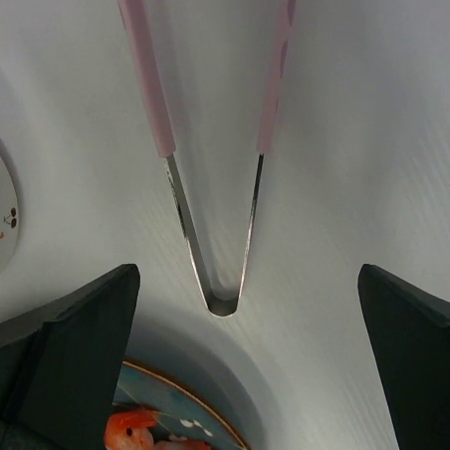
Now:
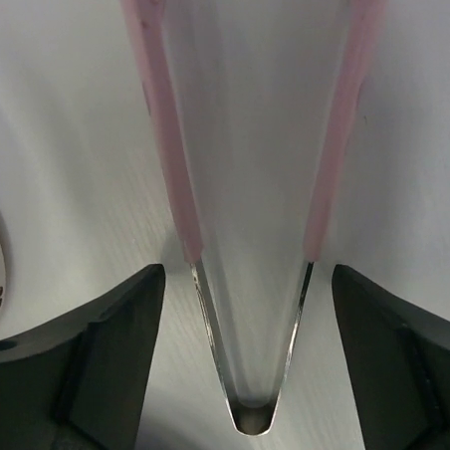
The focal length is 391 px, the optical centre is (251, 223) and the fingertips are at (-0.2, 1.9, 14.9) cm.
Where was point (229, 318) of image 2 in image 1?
[201, 217]
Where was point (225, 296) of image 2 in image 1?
[194, 196]
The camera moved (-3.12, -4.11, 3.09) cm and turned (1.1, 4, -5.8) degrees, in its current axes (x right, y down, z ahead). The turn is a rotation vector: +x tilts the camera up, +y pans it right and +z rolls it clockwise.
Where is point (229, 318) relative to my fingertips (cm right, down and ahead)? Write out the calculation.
Same point in image 1: (201, 217)
Lens distortion: small
Without the rotation = (201, 217) rotated by (-1.1, -4, 5.8) degrees = (174, 218)
Shift in y = 218 − 318 = -100 px
Pixels from centre = 218 − 223 = -5 px
Depth = (focal length × move down − pixels from centre × move ahead) ÷ shift = (391 × (-4.11) − (-5) × 3.09) ÷ (-100) = (-1607.01 − (-15.45)) ÷ (-100) = -1591.56 ÷ (-100) = 15.9 cm
Right of the camera = (x − centre x) × depth ÷ focal length = (229 − 251) × 15.9 ÷ 391 = -0.9 cm
Down from the camera = (y − centre y) × depth ÷ focal length = (318 − 223) × 15.9 ÷ 391 = 3.9 cm
Offset = (right, down, depth) − fingertips = (-0.9, 3.9, 15.9) − (-0.2, 1.9, 14.9) = (-0.7, 2.0, 1.0) cm
Between the fingers? no
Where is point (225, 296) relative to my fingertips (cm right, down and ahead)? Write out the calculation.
Same point in image 1: (194, 196)
Lens distortion: small
Without the rotation = (194, 196) rotated by (-1.1, -4, 5.8) degrees = (169, 196)
Shift in y = 196 − 296 = -100 px
Pixels from centre = 196 − 223 = -27 px
Depth = (focal length × move down − pixels from centre × move ahead) ÷ shift = (391 × (-4.11) − (-27) × 3.09) ÷ (-100) = (-1607.01 − (-83.43)) ÷ (-100) = -1523.58 ÷ (-100) = 15.2 cm
Right of the camera = (x − centre x) × depth ÷ focal length = (225 − 251) × 15.2 ÷ 391 = -1.0 cm
Down from the camera = (y − centre y) × depth ÷ focal length = (296 − 223) × 15.2 ÷ 391 = 2.8 cm
Offset = (right, down, depth) − fingertips = (-1.0, 2.8, 15.2) − (-0.2, 1.9, 14.9) = (-0.8, 0.9, 0.3) cm
Between the fingers? yes
